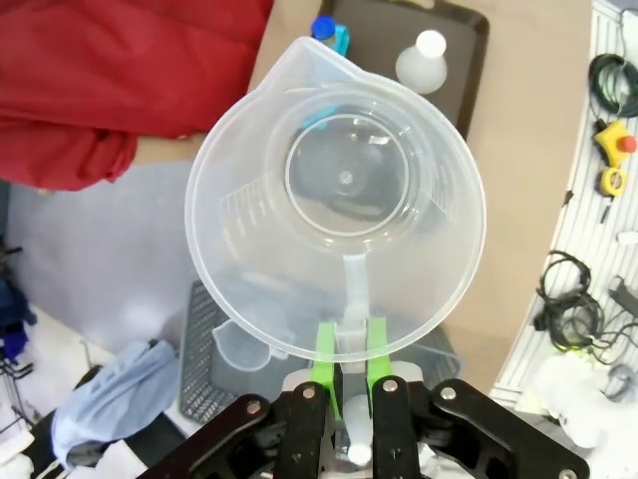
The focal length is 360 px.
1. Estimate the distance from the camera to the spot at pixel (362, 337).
12.6cm
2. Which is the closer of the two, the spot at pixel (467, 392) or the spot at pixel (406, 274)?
The spot at pixel (467, 392)
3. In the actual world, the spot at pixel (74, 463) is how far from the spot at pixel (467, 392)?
176.1cm
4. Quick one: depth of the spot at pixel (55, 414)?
122.5cm
